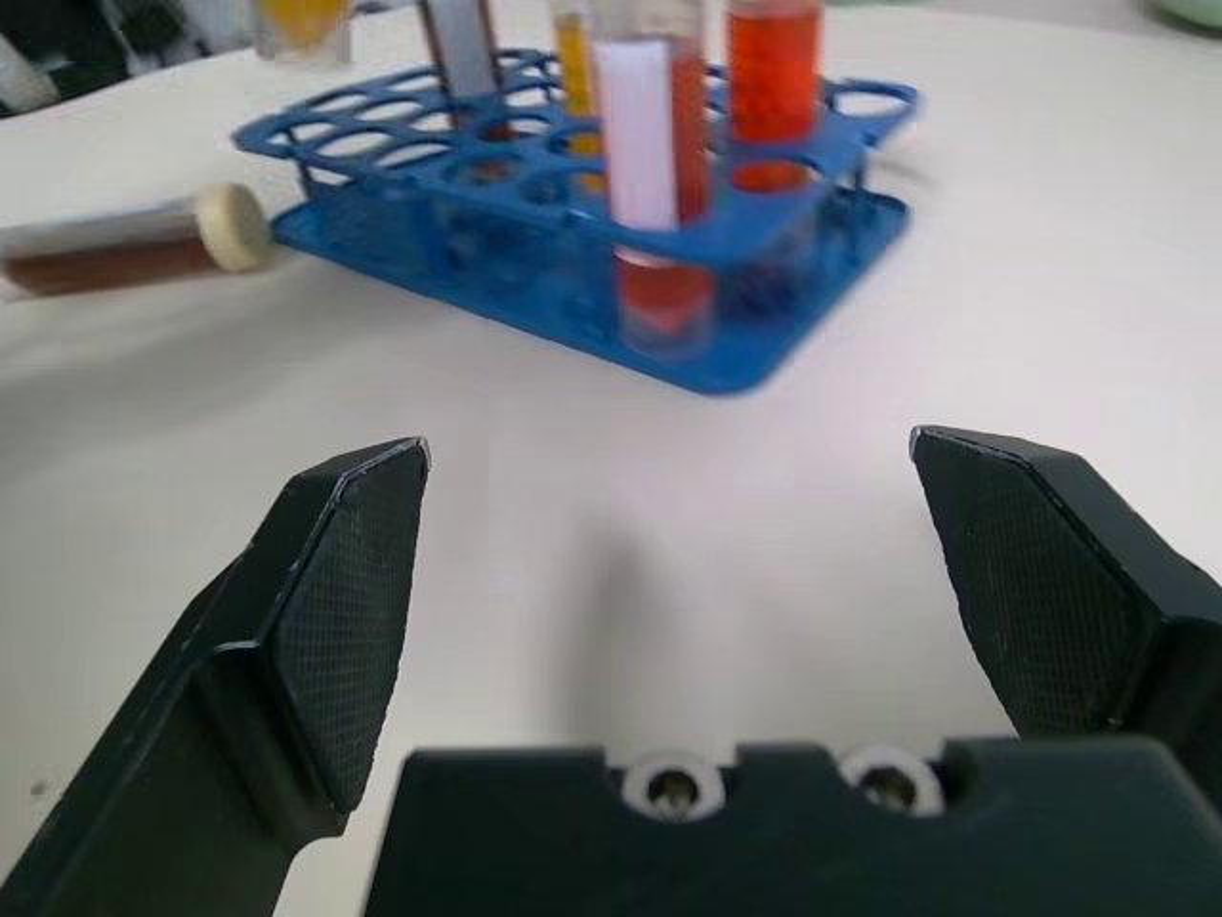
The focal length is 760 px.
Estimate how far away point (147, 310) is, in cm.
28.8
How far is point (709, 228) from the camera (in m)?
0.197
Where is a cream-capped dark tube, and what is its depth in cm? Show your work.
Location: (214, 230)
Edge pixels: (129, 211), (138, 283)
Size in the image = √((138 - 129)² + (283 - 211)²) = 73 px
Physical size ≈ 2.8 cm
Distance from the camera = focal length × physical size / size in the image = 760 × 2.8 / 73 = 29.2 cm
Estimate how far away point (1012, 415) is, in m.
0.185
